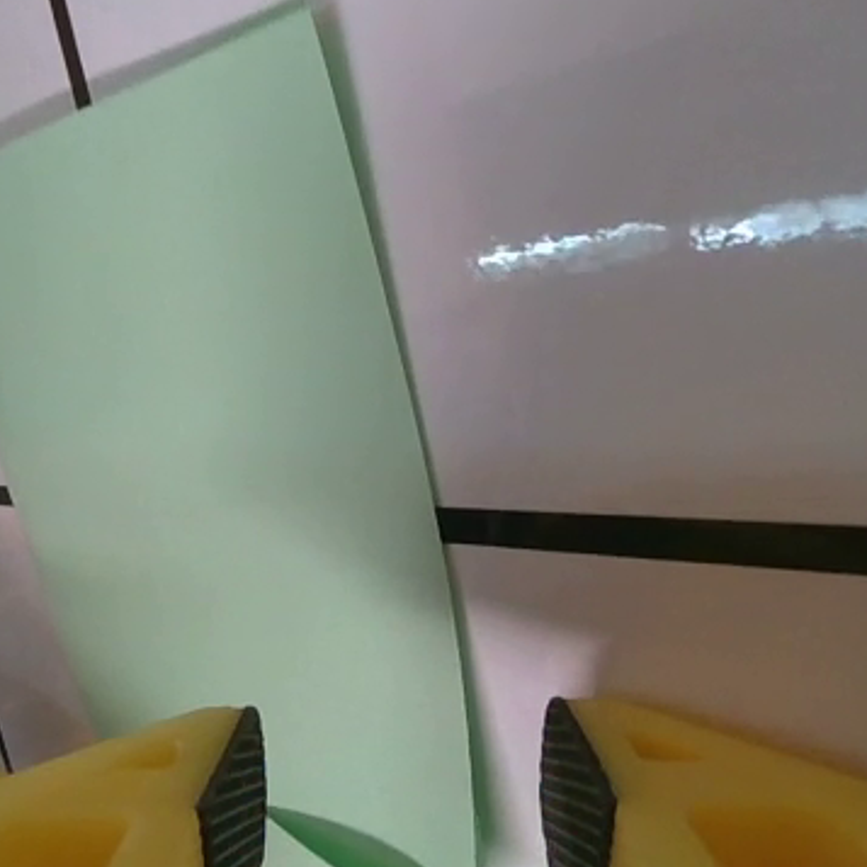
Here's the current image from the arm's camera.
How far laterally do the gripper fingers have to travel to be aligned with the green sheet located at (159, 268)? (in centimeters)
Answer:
Left: 3.1 centimeters
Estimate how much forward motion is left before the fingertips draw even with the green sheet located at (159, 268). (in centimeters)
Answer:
5.0 centimeters
